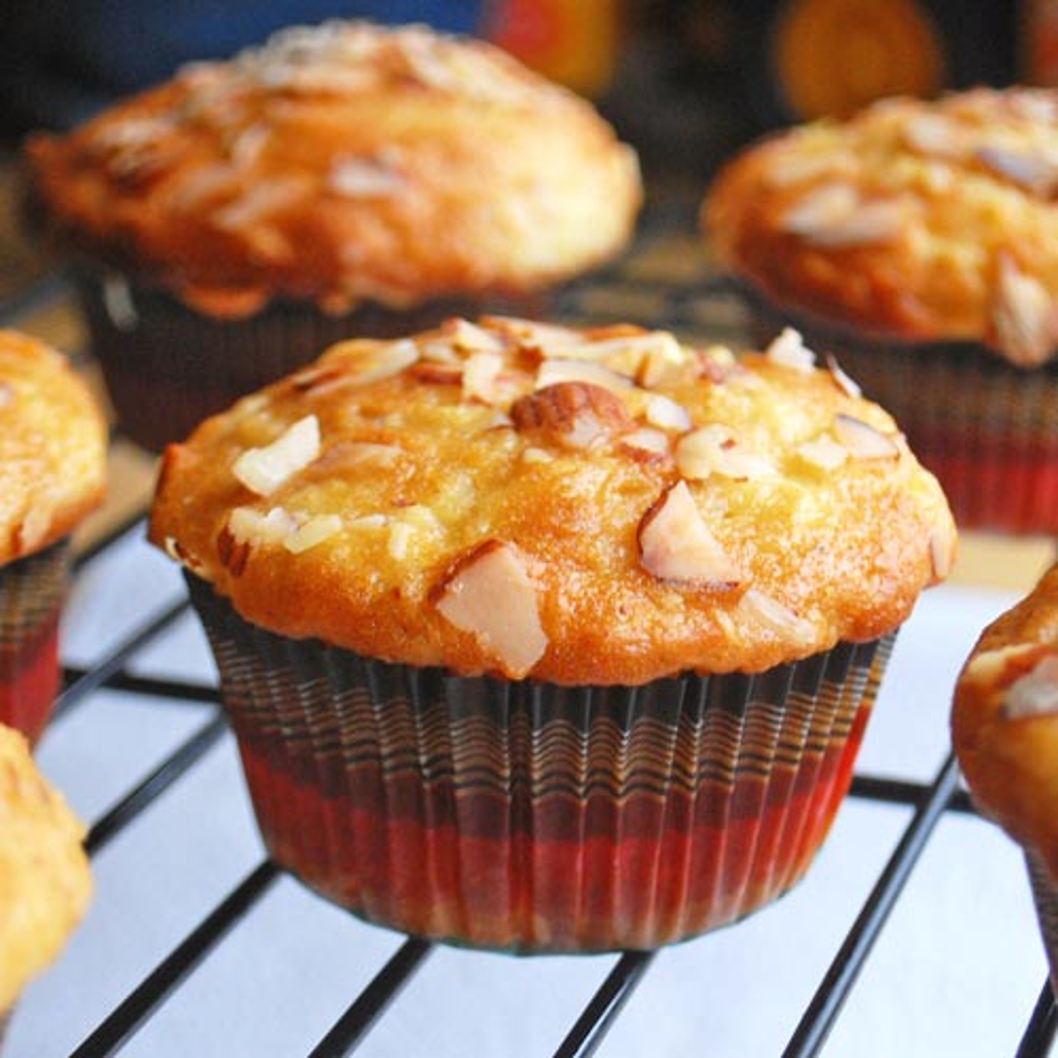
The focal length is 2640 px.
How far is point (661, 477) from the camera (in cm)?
25.8
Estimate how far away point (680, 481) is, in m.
0.257
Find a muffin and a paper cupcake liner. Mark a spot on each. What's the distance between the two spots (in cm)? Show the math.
Muffin: pixel (551, 623), depth ≈ 24.6 cm
Paper cupcake liner: pixel (538, 786), depth ≈ 26.1 cm
Gap across the image ≈ 1.7 cm
Depth gap = 26.1 - 24.6 = 1.5 cm
Total distance = √(gap across the image² + depth gap²) = √(1.7² + 1.5²) = 2.3 cm
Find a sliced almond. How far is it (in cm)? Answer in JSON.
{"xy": [496, 606], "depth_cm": 24.6}
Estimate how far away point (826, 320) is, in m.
0.339
